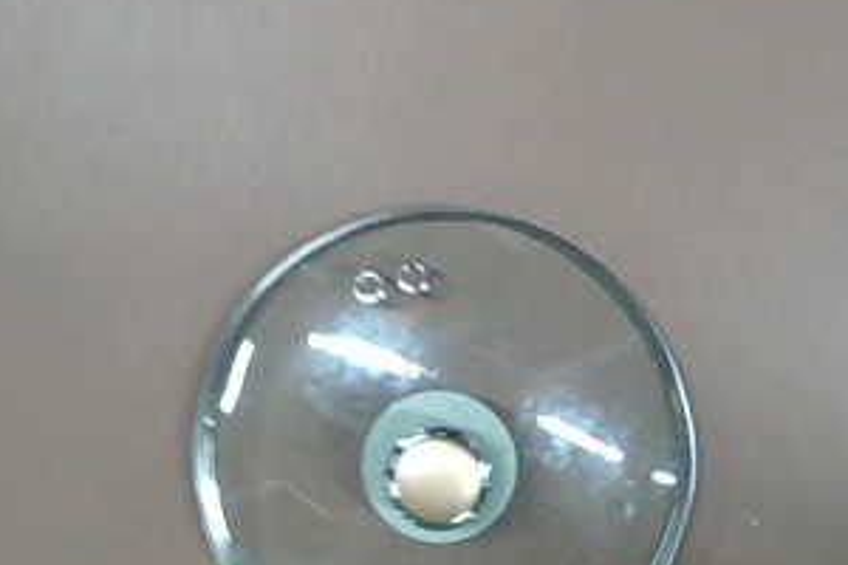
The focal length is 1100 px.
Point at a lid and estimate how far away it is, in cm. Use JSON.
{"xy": [445, 422], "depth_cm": 49.9}
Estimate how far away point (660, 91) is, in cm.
52.7
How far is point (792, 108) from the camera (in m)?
0.52
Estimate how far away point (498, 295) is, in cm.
53.3
